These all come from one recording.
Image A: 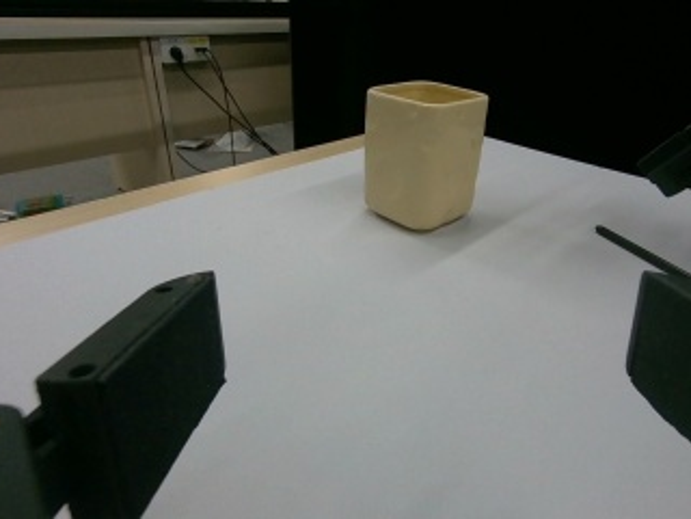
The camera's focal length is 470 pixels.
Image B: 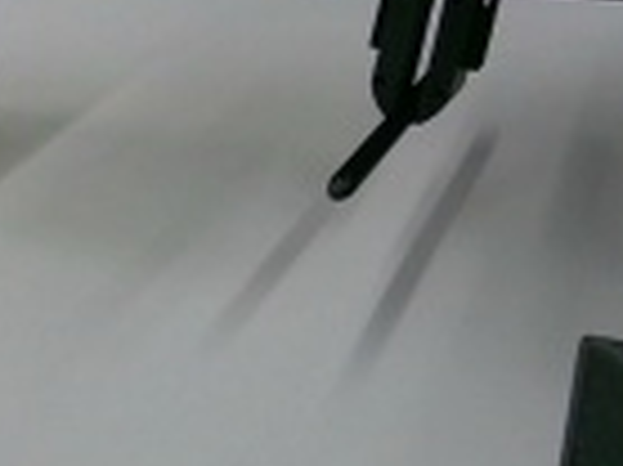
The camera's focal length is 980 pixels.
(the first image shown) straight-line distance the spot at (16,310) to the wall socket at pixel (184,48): 140.6 cm
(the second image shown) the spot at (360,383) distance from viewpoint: 26.7 cm
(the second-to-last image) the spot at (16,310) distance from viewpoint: 30.8 cm
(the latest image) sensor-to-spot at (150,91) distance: 42.0 cm
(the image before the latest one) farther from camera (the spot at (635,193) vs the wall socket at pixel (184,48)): the wall socket at pixel (184,48)
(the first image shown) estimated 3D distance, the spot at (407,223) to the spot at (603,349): 18.8 cm
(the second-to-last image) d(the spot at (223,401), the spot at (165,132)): 152.3 cm
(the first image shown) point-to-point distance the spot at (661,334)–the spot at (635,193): 50.0 cm
